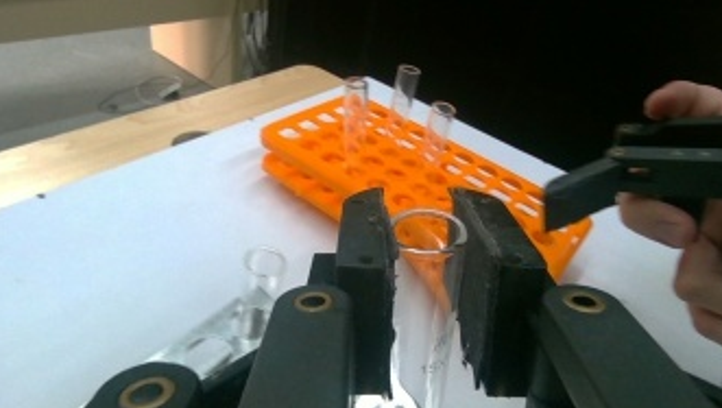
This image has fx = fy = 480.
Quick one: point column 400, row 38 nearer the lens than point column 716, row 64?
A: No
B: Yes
A
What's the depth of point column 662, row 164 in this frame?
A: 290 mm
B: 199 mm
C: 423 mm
B
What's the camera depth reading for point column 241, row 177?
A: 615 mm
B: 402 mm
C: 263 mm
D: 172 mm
B
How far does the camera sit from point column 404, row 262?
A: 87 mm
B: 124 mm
A
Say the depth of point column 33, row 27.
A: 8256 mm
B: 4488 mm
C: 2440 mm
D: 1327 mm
D
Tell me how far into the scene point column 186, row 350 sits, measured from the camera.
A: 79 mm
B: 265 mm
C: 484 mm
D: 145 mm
B
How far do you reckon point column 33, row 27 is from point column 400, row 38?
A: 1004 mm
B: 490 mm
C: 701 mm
A
